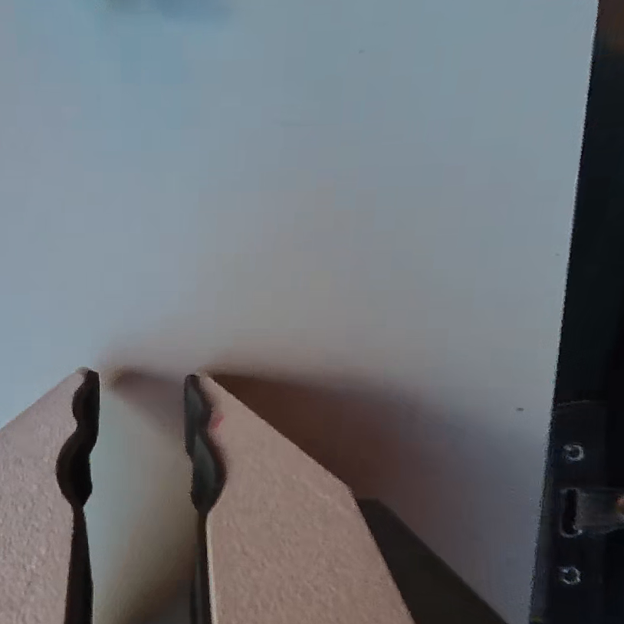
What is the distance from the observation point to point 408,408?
15.8 cm

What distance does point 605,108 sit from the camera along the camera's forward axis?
1.079 feet

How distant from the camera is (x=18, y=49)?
0.188 m

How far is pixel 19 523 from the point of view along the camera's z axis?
77 mm

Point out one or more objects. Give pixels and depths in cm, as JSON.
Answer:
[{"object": "tabletop", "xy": [126, 179], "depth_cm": 17.4}]

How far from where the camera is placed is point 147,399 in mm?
149

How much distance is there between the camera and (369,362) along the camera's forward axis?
0.530ft

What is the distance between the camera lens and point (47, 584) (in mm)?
68
